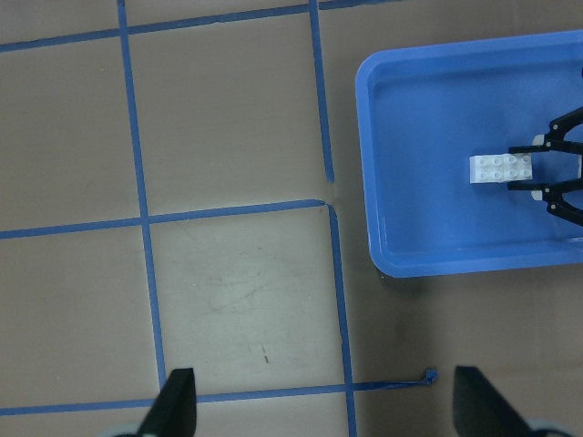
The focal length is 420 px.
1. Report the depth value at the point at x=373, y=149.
49.4 cm.
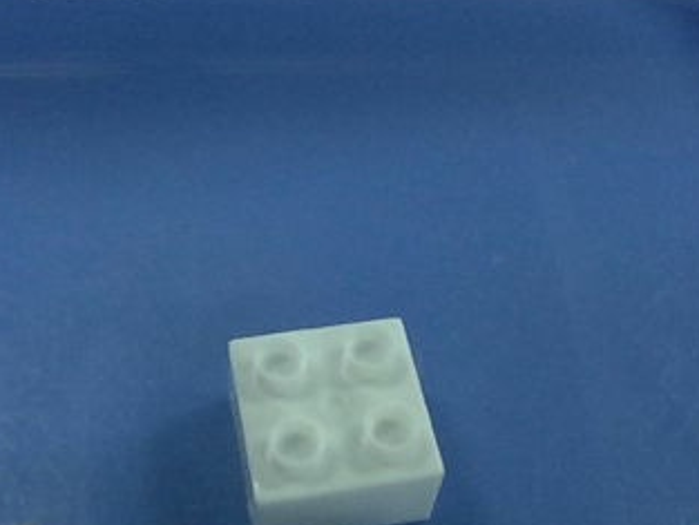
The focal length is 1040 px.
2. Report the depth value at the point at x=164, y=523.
18.2 cm.
